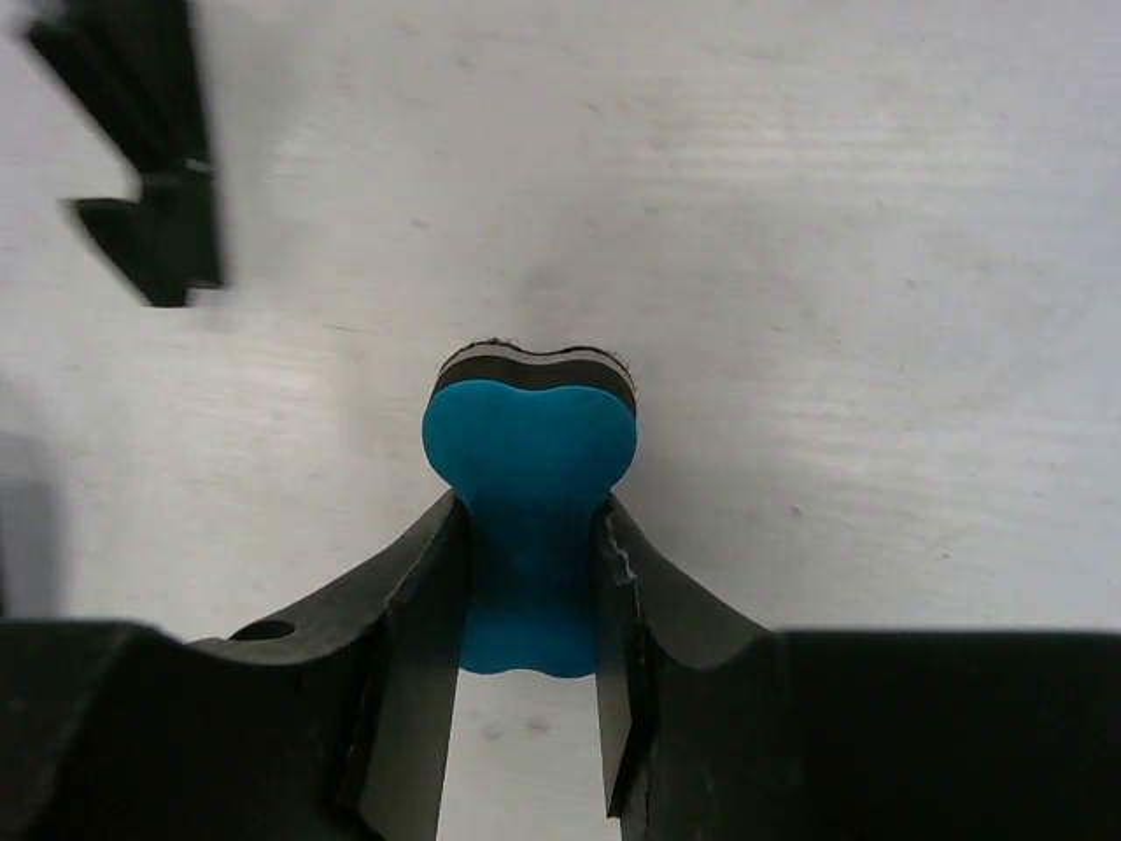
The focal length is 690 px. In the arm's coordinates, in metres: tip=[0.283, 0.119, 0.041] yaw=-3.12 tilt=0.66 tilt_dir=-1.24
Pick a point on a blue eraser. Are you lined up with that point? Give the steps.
Blue eraser: pixel (531, 433)
Going straight down, the gripper lands at: (532, 507)
Error right in the image ≈ 0.007 m
Error up in the image ≈ 0.023 m
Image right, in the arm's axes = (cos(yaw), sin(yaw)) = (cos(-3.12), sin(-3.12)) = (-1.000, -0.022)
Image up, in the arm's axes = (-sin(yaw), cos(yaw)) = (0.022, -1.000)
Move = error right × image right + error up × image up = 0.007 × (-1.000, -0.022) + 0.023 × (0.022, -1.000) = (-0.006, -0.023) m
New position = tip + move = (0.283, 0.119) + (-0.006, -0.023) = (0.277, 0.096) m
Length of the move = √((-0.006)² + (-0.023)²) = 0.024 m
Lined up (within 0.02 m)? 0.024 ≥ 0.02, so no
